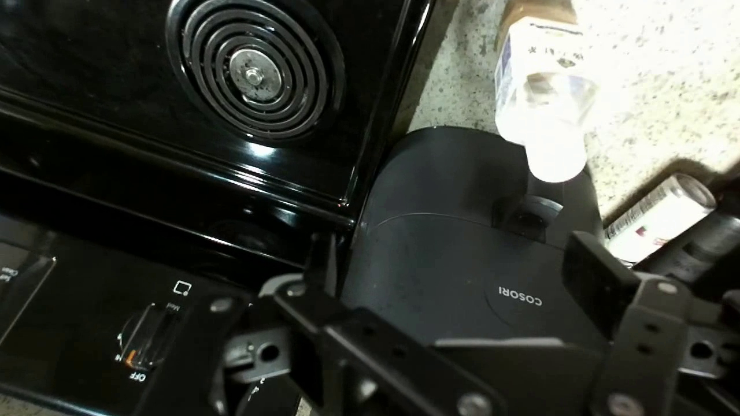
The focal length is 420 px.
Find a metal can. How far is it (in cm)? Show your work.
Location: (679, 203)
Edges: (643, 199), (672, 238)
Size in pixels = √((672 − 643)² + (238 − 199)²) = 49 px
Real size ≈ 5.2 cm
Distance = focal length × real size ÷ size in pixels = 420 × 5.2 ÷ 49 = 44.6 cm
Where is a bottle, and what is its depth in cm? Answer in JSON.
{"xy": [546, 82], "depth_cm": 26.0}
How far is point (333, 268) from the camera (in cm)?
13.4
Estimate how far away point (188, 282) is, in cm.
41.6
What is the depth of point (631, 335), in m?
0.091
